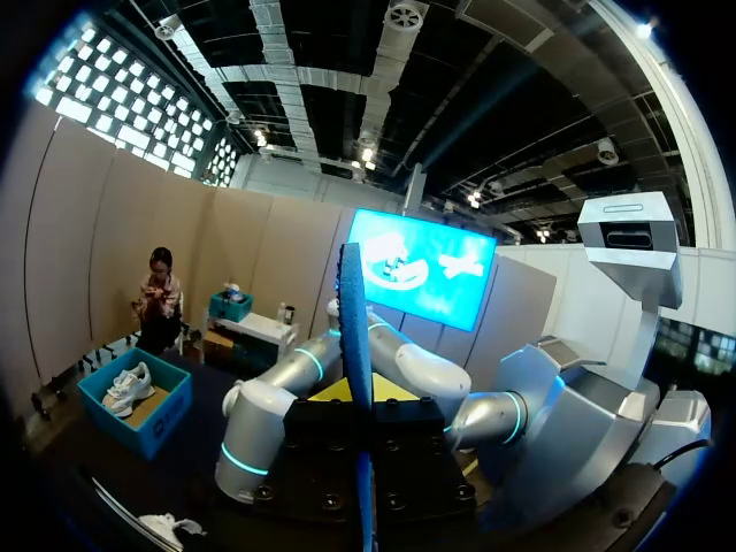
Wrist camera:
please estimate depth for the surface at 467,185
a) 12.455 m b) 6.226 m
b
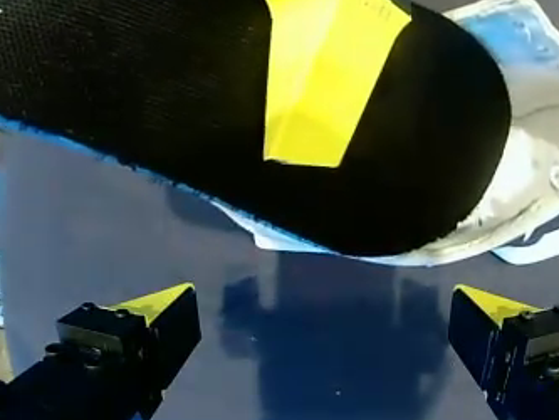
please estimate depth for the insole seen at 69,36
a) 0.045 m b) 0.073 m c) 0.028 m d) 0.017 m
a
